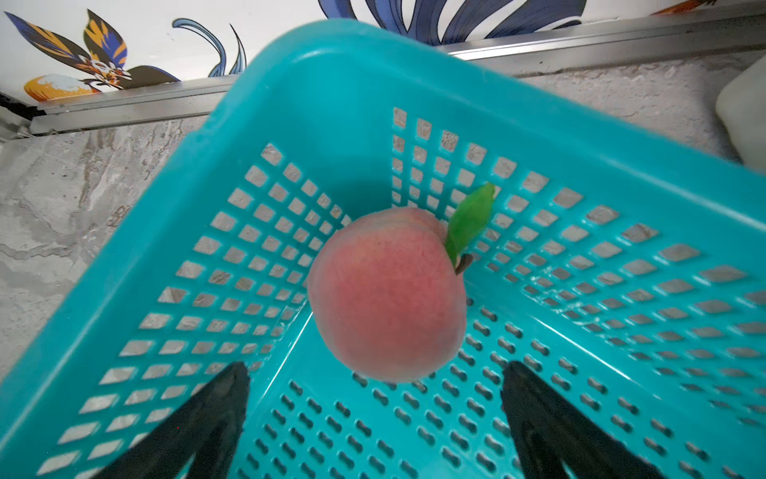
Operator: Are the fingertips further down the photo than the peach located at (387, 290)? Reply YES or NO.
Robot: YES.
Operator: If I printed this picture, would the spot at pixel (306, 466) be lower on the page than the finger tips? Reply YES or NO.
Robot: YES.
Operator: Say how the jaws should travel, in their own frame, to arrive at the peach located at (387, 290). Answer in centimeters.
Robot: The gripper should go 0.4 cm to the right, 2.3 cm up and 1.7 cm forward.
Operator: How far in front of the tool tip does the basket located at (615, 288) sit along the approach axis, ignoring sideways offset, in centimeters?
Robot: 2.0 cm from the fingertips.
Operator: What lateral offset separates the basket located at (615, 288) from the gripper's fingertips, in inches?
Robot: Approximately 3.6 in to the right.
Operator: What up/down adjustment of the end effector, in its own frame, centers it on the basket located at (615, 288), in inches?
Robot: Shift 0.8 in up.
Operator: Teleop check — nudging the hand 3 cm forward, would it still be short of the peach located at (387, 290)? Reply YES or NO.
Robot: NO
